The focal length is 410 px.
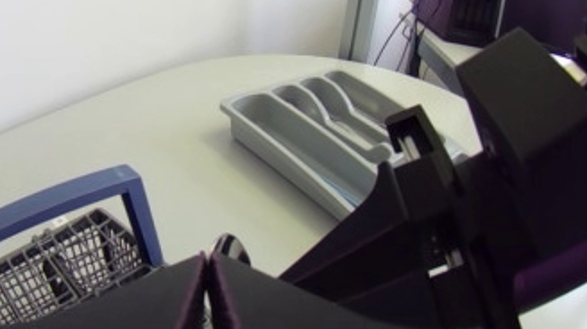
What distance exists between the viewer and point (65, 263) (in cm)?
26.0

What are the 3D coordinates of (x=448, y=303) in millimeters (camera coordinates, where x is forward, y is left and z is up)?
(117, -50, -42)

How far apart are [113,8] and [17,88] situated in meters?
0.232

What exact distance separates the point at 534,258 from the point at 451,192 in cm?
4.3

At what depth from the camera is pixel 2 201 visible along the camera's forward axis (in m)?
0.438

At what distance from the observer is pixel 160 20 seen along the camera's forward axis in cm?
75.2

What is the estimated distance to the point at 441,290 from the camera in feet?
0.394

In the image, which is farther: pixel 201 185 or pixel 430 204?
pixel 201 185

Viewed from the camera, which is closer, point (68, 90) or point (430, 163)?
point (430, 163)

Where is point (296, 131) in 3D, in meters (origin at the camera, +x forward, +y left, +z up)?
(0.619, -0.005, 0.050)

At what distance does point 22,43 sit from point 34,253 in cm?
45.3

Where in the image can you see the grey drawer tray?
(323, 126)

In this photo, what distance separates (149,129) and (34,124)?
0.209 meters

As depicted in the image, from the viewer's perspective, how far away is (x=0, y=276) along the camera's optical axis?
23.9cm

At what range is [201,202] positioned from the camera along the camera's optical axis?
505 mm

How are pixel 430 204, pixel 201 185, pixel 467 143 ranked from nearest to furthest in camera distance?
pixel 430 204, pixel 201 185, pixel 467 143

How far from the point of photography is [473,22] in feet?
3.989

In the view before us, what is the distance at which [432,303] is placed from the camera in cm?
11.5
